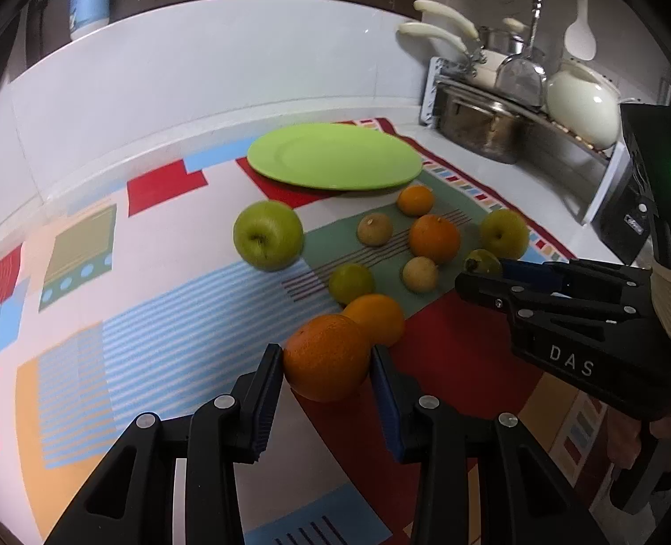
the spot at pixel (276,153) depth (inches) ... 13
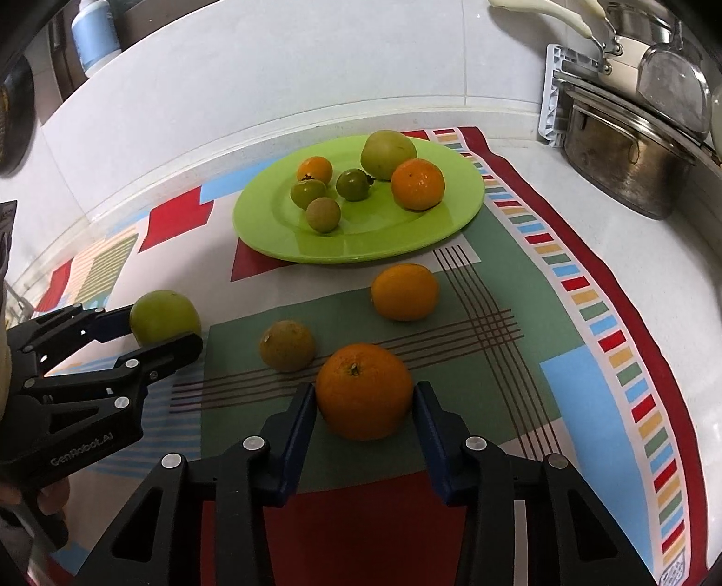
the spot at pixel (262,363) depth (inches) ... 6
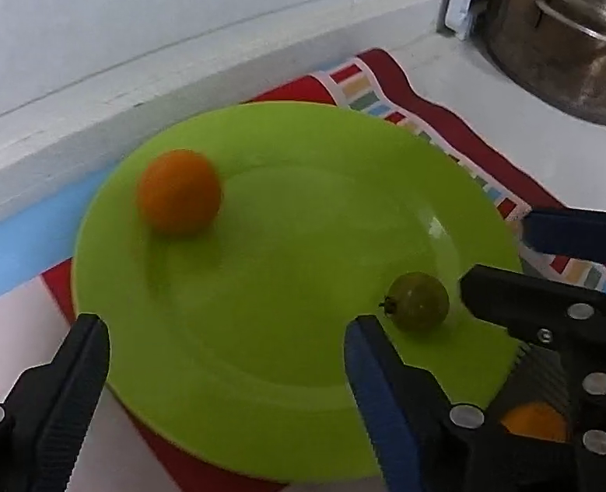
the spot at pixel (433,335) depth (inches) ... 8
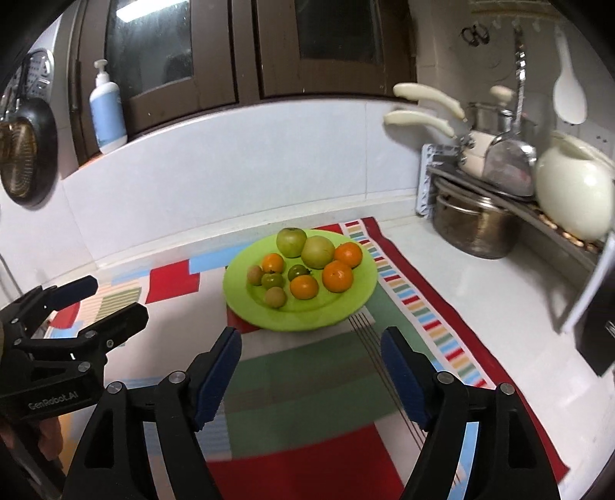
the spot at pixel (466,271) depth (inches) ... 13
